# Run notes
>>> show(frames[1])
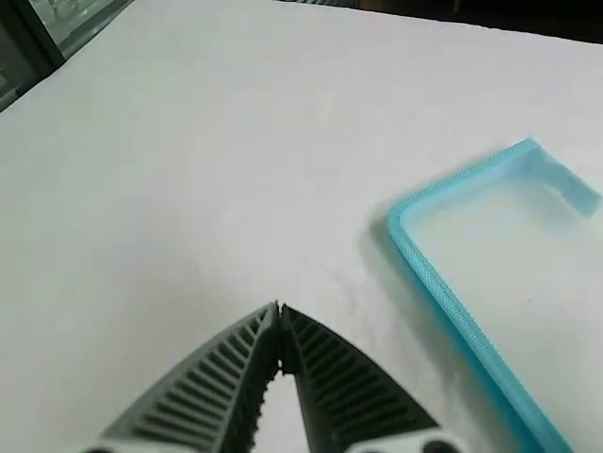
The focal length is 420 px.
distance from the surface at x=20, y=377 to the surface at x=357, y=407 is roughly 0.232 meters
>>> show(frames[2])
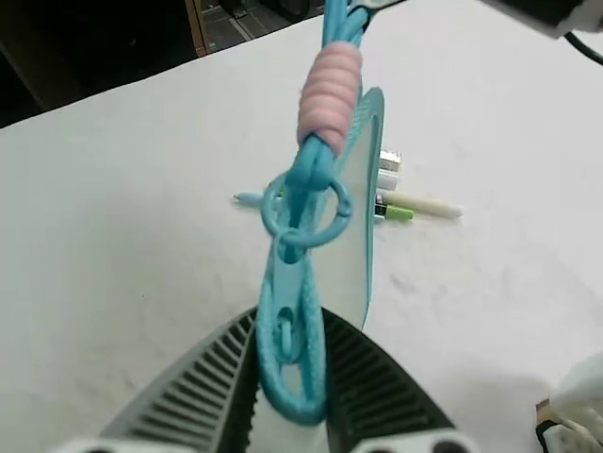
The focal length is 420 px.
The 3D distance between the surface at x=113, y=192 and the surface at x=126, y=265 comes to 0.087 meters.
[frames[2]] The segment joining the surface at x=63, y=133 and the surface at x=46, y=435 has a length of 0.308 meters.
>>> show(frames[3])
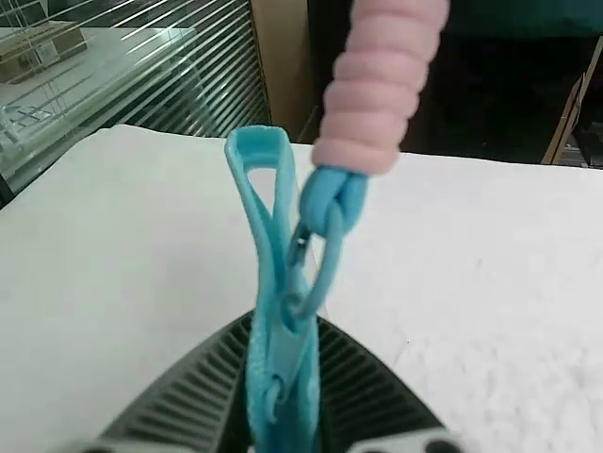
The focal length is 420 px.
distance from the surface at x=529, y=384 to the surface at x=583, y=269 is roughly 0.139 meters
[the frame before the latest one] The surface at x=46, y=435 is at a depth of 0.302 meters.
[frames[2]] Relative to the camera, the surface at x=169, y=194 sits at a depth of 0.421 meters.
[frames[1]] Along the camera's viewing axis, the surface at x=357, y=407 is 0.092 meters out.
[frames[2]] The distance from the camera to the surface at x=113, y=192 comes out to 0.422 meters.
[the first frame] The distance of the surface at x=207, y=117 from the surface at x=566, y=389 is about 0.314 meters.
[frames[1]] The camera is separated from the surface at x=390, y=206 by 0.293 meters.
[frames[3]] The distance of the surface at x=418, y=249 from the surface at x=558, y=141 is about 0.838 meters.
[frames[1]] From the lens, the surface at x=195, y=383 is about 0.097 meters away.
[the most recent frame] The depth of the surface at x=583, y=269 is 0.380 meters.
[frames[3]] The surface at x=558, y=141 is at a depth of 1.035 meters.
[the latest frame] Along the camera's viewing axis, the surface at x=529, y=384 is 0.303 meters out.
